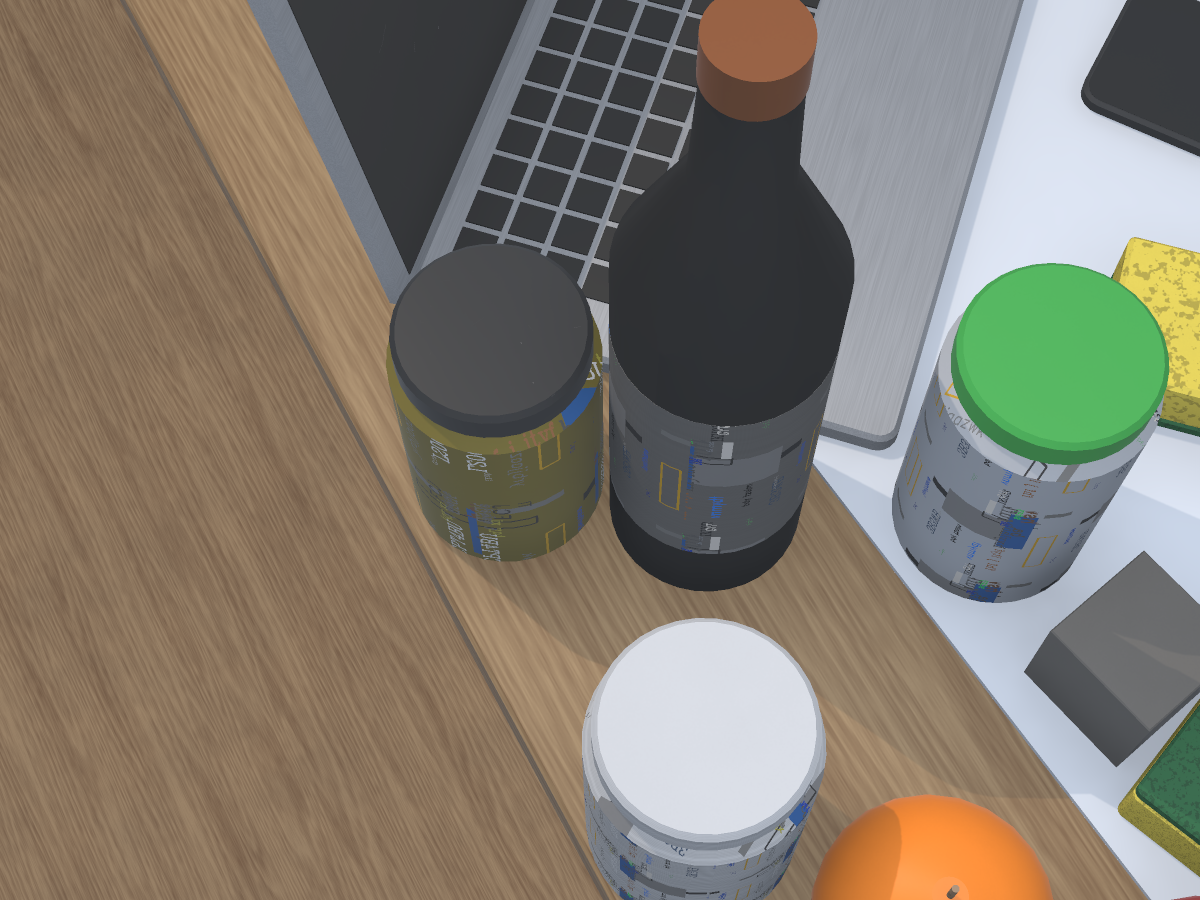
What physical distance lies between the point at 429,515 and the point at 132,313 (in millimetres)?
881

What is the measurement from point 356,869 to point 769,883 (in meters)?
0.746

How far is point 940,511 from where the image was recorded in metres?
0.670

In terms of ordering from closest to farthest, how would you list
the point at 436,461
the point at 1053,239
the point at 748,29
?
the point at 748,29, the point at 436,461, the point at 1053,239

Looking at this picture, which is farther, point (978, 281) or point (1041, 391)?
point (978, 281)

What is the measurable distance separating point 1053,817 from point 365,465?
34.17 inches

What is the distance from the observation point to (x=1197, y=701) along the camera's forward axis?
0.701 meters

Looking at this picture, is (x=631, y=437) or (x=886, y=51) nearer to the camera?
(x=631, y=437)

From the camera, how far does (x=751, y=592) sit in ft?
2.384

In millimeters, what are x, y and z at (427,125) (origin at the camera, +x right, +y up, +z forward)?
(-69, 130, 745)

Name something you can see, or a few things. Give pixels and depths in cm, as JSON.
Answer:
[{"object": "block", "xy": [1123, 658], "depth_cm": 66.1}]

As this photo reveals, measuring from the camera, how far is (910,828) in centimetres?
61.7

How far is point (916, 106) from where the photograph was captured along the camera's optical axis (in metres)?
0.804

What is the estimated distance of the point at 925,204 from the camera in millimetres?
783

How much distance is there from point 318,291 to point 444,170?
0.244ft

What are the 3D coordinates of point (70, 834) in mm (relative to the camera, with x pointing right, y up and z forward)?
(-384, -279, 1350)

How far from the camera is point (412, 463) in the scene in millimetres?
687

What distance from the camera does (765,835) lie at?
1.892ft
